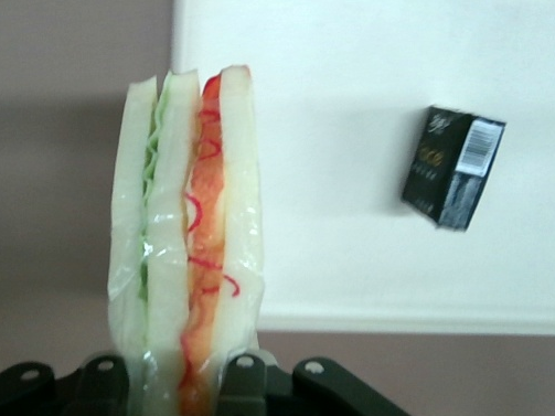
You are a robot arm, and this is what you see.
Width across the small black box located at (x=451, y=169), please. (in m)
about 0.053 m
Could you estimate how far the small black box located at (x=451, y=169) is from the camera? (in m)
about 0.274 m
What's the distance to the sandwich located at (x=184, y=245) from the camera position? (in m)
about 0.129 m
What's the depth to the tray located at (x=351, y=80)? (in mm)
about 300 mm
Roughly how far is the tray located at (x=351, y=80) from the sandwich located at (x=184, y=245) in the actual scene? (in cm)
about 21.2 cm
